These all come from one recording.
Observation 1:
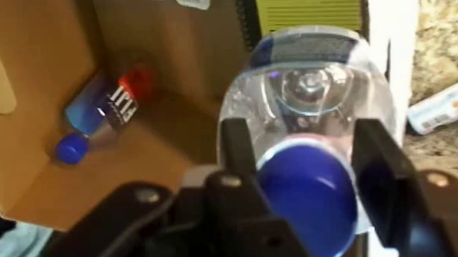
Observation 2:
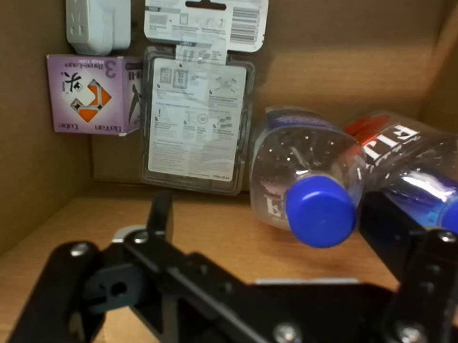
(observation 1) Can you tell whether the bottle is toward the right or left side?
left
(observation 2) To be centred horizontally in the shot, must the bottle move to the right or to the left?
left
